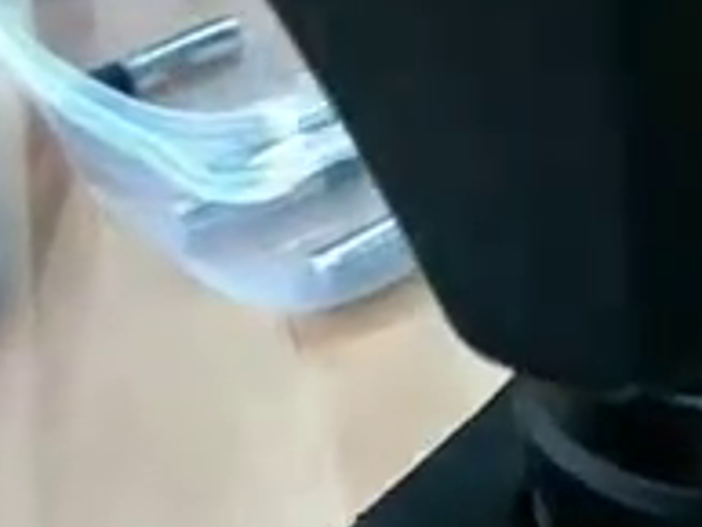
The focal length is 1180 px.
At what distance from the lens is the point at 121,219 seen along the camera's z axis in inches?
10.30

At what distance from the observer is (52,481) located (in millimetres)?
205

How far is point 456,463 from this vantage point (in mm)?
85

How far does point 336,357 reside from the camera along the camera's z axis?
0.704 ft

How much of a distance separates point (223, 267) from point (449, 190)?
179 mm

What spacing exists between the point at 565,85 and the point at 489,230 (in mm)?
10

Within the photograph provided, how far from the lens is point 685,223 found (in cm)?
5.3

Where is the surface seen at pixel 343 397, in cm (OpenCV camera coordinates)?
(0.0, 2.3, 20.5)

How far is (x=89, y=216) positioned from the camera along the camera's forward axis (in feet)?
0.88

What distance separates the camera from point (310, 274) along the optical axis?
22.5cm

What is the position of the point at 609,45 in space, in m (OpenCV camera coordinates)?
(0.011, -0.009, 0.048)

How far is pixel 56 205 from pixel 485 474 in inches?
8.10

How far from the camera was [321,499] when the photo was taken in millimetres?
188

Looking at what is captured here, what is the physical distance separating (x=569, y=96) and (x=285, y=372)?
0.548ft

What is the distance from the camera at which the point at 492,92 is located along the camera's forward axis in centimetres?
5.2

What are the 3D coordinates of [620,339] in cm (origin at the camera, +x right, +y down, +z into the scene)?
(1.4, 0.4, 5.8)
